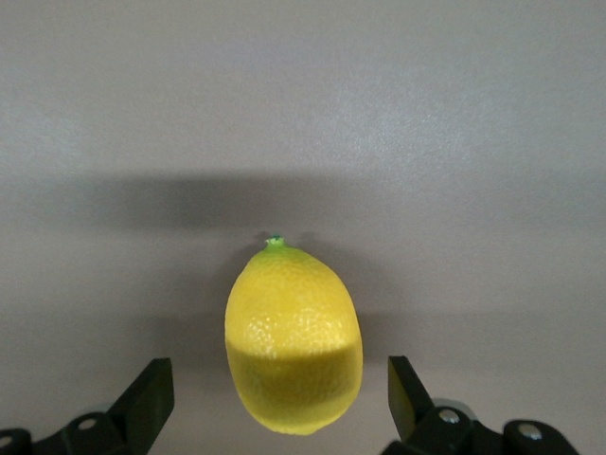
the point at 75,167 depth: 0.190 m.
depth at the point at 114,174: 0.190 m.
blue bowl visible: Nope.
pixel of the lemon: 294,336
